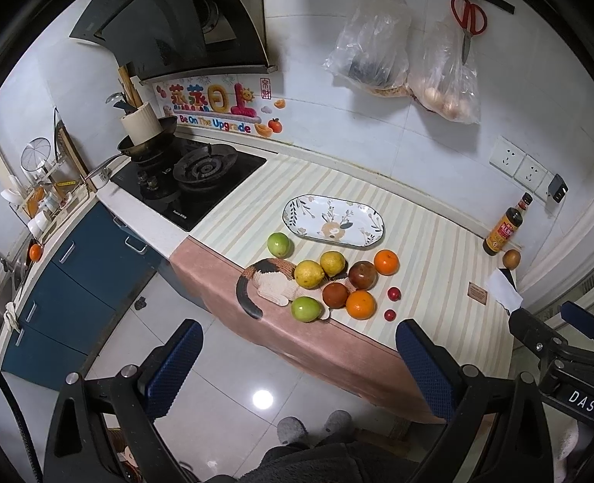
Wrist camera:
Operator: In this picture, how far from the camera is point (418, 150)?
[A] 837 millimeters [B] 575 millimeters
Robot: B
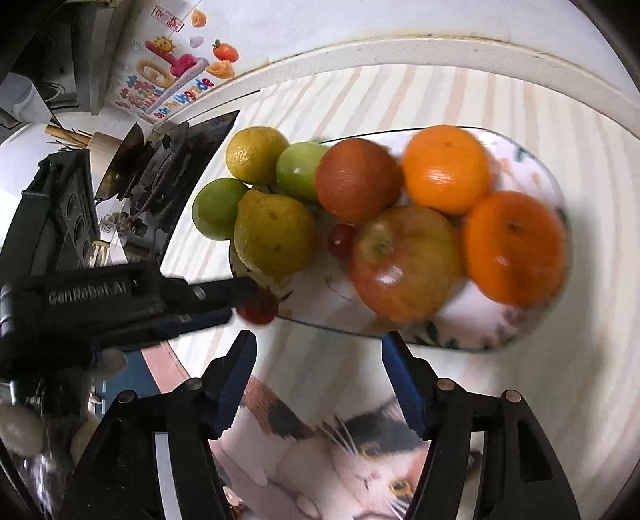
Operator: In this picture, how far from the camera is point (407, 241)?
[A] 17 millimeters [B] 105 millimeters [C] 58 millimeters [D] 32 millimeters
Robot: B
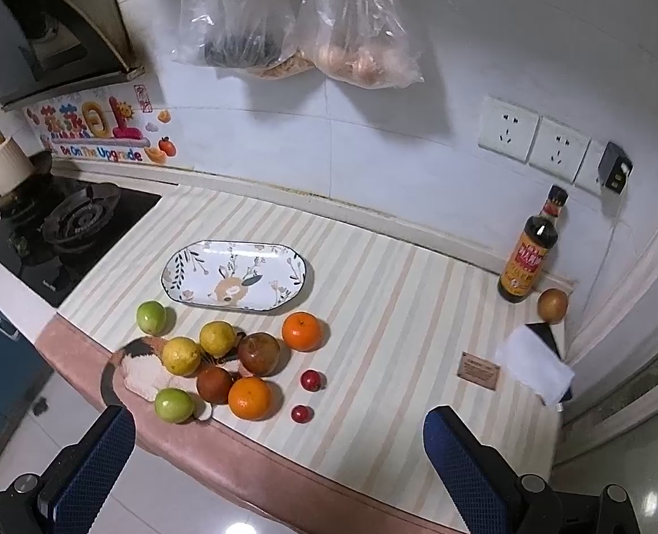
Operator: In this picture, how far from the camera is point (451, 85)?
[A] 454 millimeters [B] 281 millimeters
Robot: A
